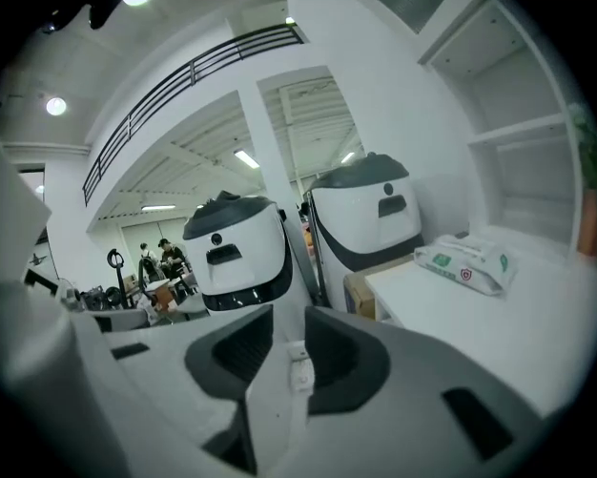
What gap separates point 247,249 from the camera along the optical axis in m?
0.588

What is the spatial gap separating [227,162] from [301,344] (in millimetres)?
3667

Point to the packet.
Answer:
[465,259]

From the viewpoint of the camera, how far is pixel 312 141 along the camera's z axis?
325.9 cm

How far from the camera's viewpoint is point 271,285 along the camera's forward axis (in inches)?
24.58

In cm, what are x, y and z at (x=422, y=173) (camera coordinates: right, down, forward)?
(66.7, -35.1, 60.0)

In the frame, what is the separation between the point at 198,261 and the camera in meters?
0.581

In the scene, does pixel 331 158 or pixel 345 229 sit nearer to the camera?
pixel 345 229

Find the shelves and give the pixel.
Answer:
[527,136]

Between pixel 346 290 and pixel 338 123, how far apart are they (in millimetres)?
3571

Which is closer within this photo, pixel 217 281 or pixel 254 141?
pixel 217 281

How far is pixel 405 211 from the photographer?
1.889 ft

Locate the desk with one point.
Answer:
[489,328]

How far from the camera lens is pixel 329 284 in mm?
843

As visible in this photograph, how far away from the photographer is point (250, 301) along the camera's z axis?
24.15 inches

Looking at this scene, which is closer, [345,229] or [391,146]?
[345,229]

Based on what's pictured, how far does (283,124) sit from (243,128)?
72.7 centimetres

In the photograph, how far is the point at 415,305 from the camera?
0.175m

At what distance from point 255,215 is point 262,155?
2.843 ft

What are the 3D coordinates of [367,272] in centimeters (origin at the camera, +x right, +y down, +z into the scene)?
(21.8, 10.6, 42.6)
